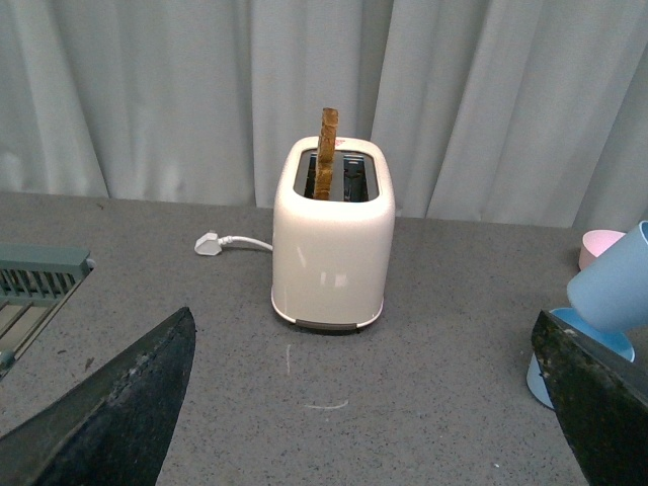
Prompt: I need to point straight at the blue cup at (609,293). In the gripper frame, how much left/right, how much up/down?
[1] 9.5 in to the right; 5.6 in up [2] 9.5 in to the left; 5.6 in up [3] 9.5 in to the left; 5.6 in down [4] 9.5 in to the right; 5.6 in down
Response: [4] 9.5 in to the right; 5.6 in down

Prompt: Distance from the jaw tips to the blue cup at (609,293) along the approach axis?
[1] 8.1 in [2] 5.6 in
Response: [1] 8.1 in

